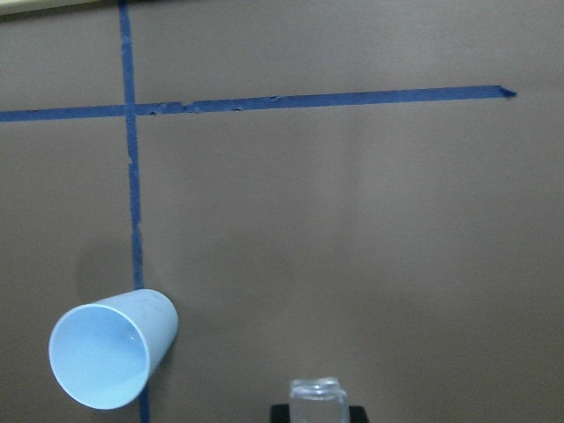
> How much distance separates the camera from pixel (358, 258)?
Estimated at 34.3 centimetres.
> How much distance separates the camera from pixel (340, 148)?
Estimated at 33.9 centimetres.
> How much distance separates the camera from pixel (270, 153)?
Estimated at 34.7 centimetres.
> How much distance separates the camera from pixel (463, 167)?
Estimated at 32.6 centimetres.
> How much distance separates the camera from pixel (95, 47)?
Estimated at 36.3 centimetres.
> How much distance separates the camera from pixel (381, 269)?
Estimated at 34.1 centimetres.
